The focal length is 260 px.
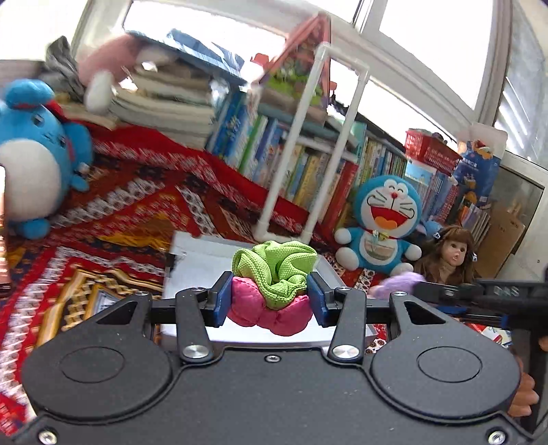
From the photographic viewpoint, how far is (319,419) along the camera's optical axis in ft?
0.124

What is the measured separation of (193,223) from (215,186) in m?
0.084

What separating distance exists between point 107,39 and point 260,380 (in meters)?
0.539

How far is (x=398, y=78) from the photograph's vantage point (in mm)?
686

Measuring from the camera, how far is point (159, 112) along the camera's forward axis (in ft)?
1.263

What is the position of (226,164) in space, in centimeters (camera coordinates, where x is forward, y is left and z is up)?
(48.9, 8.8, 10.2)

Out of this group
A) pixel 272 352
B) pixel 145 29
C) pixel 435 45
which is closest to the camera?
pixel 272 352

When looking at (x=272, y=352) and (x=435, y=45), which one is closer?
(x=272, y=352)

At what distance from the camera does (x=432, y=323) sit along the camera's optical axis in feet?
0.239

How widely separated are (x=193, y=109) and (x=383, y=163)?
53.8cm

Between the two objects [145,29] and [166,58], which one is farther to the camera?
[145,29]

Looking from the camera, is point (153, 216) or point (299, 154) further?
point (299, 154)

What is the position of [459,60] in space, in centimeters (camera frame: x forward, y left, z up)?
(67.8, -76.0, 63.1)

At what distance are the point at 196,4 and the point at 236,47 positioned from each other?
17.8cm

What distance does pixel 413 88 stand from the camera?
0.709 meters

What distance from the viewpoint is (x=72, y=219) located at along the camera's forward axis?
0.363 m

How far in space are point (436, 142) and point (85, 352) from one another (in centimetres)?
90.3

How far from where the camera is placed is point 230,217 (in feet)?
1.807

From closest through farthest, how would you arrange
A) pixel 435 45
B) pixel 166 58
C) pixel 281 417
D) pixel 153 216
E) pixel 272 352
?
pixel 281 417 < pixel 272 352 < pixel 166 58 < pixel 153 216 < pixel 435 45

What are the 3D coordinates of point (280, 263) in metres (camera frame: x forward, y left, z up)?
(0.160, -0.005, -0.030)

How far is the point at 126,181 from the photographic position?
414 millimetres

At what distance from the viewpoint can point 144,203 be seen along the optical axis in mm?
435

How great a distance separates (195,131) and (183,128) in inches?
0.87
